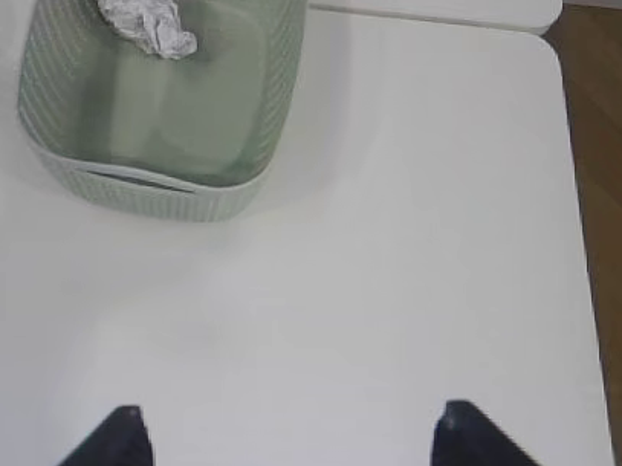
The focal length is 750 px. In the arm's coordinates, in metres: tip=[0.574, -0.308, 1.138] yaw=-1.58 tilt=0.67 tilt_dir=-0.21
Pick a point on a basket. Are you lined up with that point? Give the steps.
Basket: pixel (173, 83)
Going straight down, the gripper lands at: (193, 435)
Error right in the picture ≈ -0.017 m
Error up in the picture ≈ 0.245 m
Picture right, in the arm's axes = (cos(yaw), sin(yaw)) = (cos(-1.58), sin(-1.58)) = (-0.009, -1.000)
Picture up, in the arm's axes = (-sin(yaw), cos(yaw)) = (1.000, -0.009)
Move = error right × picture right + error up × picture up = -0.017 × (-0.009, -1.000) + 0.245 × (1.000, -0.009) = (0.245, 0.015) m
New position = tip + move = (0.574, -0.308) + (0.245, 0.015) = (0.819, -0.293) m
Distance to move = √(0.245² + 0.015²) = 0.245 m
Lined up (within 0.02 m)? 0.245 ≥ 0.02, so no
